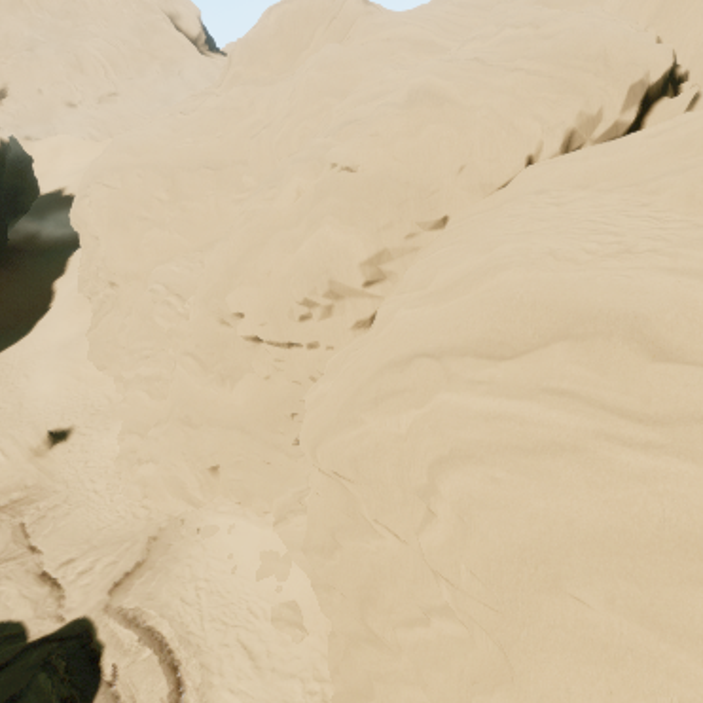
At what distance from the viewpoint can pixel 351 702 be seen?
13.7 m

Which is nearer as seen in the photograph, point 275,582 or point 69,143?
point 275,582

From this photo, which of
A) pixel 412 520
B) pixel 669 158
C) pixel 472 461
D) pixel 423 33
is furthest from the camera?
pixel 423 33

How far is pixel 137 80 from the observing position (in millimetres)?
74920

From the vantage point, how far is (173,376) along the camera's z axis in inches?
943

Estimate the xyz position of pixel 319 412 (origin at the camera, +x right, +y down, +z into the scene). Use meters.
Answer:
(-0.74, 1.25, 12.80)

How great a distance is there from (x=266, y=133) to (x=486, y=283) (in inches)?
673

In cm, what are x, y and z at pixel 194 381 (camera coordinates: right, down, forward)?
(-600, 112, 2232)

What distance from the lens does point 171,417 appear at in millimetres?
22297

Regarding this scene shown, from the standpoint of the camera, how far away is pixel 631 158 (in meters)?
12.6

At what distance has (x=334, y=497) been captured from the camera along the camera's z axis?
44.7 feet

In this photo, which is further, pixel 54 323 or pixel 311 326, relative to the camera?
pixel 54 323

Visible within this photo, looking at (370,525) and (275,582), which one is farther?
(275,582)

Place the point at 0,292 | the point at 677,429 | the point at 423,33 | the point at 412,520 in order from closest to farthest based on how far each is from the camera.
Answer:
the point at 677,429
the point at 412,520
the point at 423,33
the point at 0,292

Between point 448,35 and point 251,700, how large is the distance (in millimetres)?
22597

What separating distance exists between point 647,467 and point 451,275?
4619 mm

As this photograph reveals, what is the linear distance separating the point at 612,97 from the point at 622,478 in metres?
10.3

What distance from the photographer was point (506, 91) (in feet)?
49.4

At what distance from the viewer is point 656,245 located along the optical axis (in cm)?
989

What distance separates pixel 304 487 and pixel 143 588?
593cm

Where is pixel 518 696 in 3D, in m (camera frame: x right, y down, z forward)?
(2.21, 4.74, 9.03)

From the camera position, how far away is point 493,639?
373 inches

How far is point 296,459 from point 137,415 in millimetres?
8811
